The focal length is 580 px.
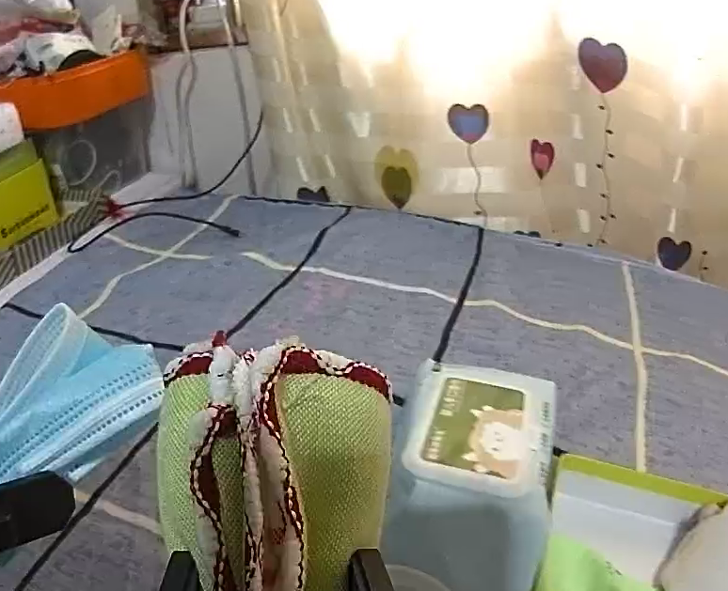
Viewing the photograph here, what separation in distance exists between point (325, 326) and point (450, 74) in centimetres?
33.6

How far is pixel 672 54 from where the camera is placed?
0.536m

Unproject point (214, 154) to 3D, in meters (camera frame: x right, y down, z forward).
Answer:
(-0.220, -0.223, 0.857)

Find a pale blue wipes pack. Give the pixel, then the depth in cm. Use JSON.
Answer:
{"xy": [473, 474], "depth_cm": 25.7}

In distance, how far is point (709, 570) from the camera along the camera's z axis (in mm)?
242

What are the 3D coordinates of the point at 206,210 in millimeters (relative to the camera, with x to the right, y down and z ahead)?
(-193, -110, 706)

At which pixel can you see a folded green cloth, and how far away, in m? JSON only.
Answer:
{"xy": [328, 492], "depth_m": 0.109}

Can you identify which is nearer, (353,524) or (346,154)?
(353,524)

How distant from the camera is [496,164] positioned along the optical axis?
648mm

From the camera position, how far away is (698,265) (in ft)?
2.098

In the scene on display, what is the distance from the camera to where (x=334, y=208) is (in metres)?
0.694

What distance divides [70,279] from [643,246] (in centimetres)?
66.6

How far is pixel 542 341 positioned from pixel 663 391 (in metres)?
0.112

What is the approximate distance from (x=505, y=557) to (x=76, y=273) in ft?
1.730

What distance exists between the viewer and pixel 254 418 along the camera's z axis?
0.105 m

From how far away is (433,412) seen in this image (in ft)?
0.993

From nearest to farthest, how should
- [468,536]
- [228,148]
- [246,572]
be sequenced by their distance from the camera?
[246,572] → [468,536] → [228,148]

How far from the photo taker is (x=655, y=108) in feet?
1.909

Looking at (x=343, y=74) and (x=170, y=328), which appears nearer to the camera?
(x=170, y=328)
